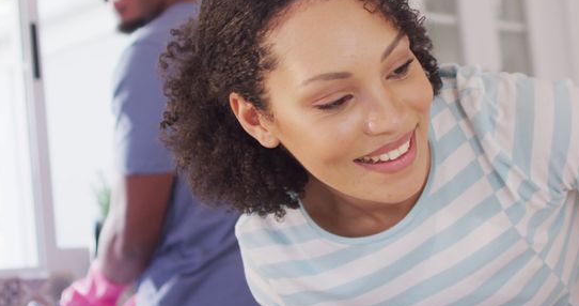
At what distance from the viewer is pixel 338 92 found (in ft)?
3.82

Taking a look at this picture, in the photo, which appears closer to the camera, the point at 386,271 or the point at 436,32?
the point at 386,271

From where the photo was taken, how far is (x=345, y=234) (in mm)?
1322

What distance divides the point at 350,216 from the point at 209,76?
0.24m

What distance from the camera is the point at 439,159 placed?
1274 millimetres

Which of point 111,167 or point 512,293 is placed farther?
point 111,167

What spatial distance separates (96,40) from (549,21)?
5.19 ft

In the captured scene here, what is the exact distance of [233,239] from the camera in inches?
82.8

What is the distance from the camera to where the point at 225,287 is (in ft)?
6.77

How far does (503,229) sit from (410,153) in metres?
0.14

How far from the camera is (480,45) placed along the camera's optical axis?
3681 mm

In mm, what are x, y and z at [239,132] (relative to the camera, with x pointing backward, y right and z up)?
(-1366, -60, 25)

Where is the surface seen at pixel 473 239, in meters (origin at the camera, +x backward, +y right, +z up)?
(-1.24, 0.21, -0.10)

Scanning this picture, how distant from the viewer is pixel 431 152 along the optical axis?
1.29 meters

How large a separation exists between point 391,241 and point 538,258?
0.17 meters

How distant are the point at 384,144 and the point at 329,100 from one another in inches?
3.0

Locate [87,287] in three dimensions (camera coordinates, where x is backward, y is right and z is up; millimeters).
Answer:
(-2494, -444, -295)

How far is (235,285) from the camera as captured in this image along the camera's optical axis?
2.07m

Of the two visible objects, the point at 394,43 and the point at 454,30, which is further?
the point at 454,30

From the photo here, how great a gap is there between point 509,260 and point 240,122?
13.8 inches

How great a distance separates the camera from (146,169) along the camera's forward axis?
2.10 m
